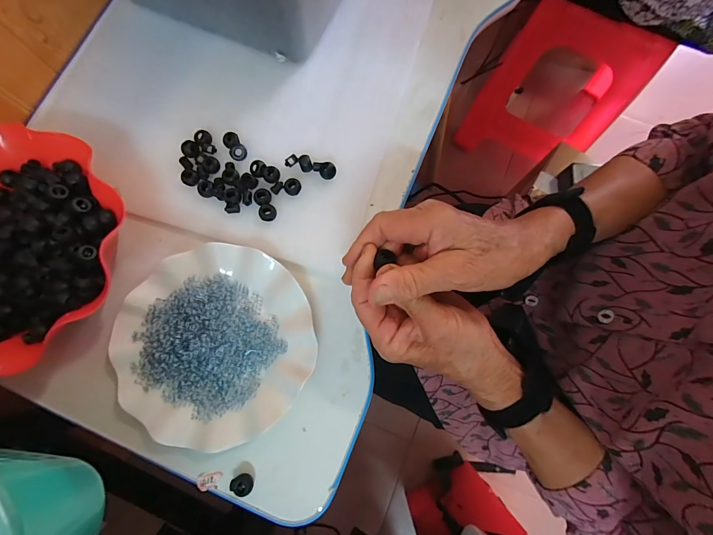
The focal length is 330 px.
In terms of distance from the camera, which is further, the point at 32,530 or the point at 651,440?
the point at 651,440

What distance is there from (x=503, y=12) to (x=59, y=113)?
0.54 metres

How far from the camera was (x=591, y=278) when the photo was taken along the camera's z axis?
30.9cm

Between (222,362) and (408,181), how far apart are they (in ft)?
0.87

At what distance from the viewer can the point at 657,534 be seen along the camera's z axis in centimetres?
24.3

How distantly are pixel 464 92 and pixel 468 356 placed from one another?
1030 mm

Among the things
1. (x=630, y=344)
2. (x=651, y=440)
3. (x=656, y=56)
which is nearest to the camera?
(x=651, y=440)

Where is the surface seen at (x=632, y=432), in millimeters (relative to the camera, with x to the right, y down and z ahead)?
(199, 118, 239)

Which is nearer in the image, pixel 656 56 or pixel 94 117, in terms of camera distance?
pixel 94 117

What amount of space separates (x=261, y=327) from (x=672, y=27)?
2.843 ft

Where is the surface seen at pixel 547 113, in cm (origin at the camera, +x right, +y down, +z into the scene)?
(66.1, -53.2, 115.3)

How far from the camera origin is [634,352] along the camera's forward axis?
267 millimetres

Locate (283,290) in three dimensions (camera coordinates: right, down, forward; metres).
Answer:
(-0.072, 0.023, 0.327)

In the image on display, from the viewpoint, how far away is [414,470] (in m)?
0.90

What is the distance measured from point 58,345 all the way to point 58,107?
0.26 meters

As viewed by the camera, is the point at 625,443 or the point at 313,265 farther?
the point at 313,265

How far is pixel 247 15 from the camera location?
1.110 feet

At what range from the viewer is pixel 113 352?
0.31 metres

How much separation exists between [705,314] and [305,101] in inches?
16.37

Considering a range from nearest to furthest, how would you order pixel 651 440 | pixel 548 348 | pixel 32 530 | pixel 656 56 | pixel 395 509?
pixel 32 530 < pixel 651 440 < pixel 548 348 < pixel 656 56 < pixel 395 509

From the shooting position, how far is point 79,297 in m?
0.30

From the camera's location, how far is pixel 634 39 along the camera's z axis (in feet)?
2.02

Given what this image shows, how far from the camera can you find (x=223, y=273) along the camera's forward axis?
333 mm
